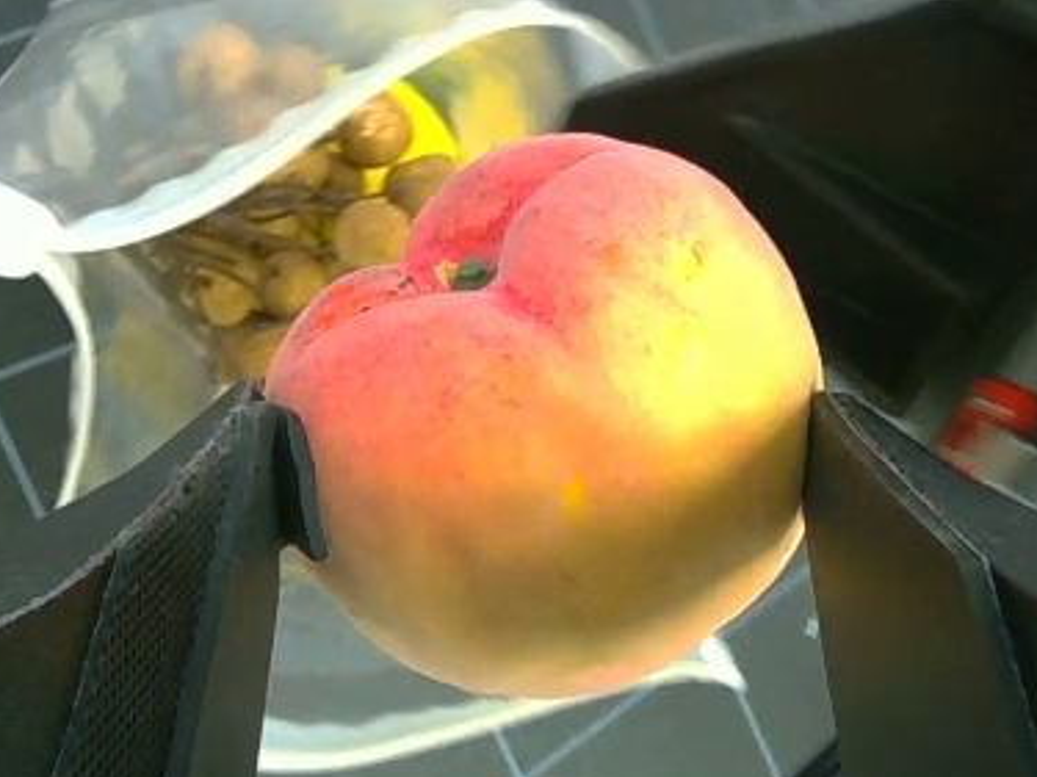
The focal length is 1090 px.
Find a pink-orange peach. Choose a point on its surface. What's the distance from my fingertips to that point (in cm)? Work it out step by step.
Where the fingertips would meet: at (553, 424), depth: about 14.9 cm
Pink-orange peach: at (554, 407), depth: about 12.1 cm
Forward = object depth - fingertip depth = 12.1 - 14.9 = -2.8 cm
Right of the fingertips: about 0.1 cm
Down from the fingertips: about -0.5 cm
Total distance = sqrt(forward^2 + right^2 + down^2) = sqrt((-2.8)^2 + 0.1^2 + (-0.5)^2) = 2.8 cm
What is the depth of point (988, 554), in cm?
8.8
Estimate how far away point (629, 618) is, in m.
0.12
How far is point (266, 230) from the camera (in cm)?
33.7
